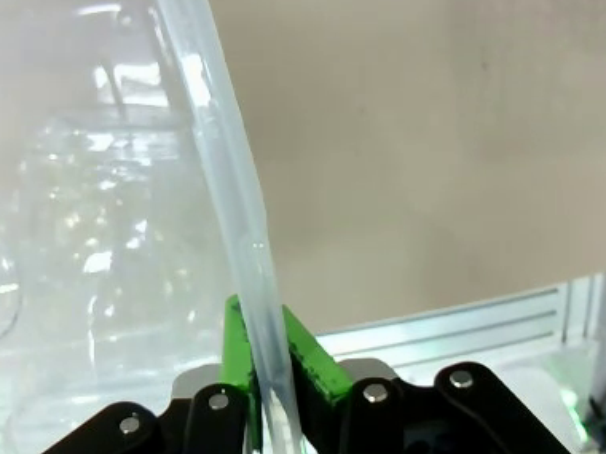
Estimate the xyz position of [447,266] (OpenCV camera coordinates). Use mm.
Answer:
(105, 29, 411)

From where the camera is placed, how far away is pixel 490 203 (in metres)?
0.39

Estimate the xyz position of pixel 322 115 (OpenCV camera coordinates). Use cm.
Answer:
(1.3, -7.0, 35.8)

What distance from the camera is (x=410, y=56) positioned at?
13.66 inches

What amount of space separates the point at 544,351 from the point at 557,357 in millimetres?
22

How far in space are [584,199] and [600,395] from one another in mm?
1672

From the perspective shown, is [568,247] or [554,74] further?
[568,247]

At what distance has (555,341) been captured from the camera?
629 millimetres

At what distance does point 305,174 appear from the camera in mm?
374

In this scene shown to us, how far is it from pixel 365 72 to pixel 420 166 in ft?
0.24

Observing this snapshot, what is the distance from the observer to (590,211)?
0.40 metres

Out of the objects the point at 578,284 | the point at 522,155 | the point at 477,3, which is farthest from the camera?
the point at 578,284

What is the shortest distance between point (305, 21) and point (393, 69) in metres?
0.06

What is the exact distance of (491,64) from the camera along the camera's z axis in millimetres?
352

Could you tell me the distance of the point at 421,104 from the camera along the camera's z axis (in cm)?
36.0

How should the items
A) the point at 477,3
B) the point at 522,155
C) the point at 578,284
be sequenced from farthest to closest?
the point at 578,284
the point at 522,155
the point at 477,3

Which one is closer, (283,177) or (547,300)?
(283,177)

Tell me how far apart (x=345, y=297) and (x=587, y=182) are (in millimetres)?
199

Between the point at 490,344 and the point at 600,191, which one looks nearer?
the point at 600,191

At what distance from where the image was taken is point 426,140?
0.37 meters

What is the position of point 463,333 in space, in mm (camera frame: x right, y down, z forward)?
(176, 117, 611)

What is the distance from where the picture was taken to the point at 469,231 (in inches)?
15.80

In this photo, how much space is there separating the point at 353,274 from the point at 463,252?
0.267 ft
